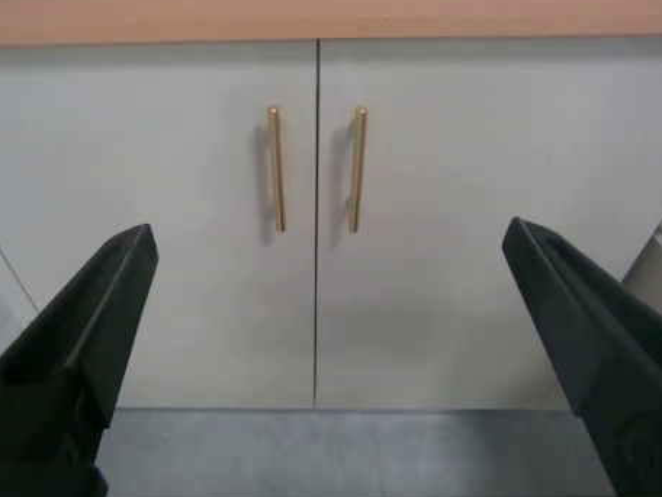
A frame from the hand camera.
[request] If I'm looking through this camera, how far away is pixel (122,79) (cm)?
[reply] 39.4 cm
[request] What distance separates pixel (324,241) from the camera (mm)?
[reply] 539 mm
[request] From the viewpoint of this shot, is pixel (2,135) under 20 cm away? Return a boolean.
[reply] False
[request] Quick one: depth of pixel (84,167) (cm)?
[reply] 45.5 cm
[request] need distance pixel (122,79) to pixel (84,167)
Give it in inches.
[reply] 4.4 in
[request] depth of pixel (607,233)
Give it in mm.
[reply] 555 mm
